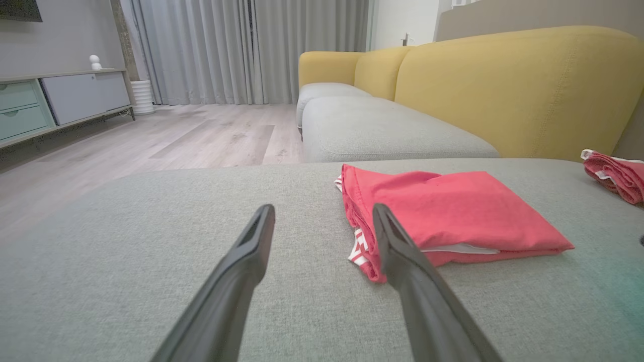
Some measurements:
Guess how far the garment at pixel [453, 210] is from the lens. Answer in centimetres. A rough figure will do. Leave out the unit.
25
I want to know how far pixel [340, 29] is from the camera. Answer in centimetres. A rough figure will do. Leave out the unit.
321
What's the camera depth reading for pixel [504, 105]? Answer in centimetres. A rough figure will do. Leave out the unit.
74
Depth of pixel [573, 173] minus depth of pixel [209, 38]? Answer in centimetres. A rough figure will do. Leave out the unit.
-267
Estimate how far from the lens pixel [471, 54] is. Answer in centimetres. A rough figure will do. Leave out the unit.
90
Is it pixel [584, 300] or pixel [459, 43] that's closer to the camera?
pixel [584, 300]
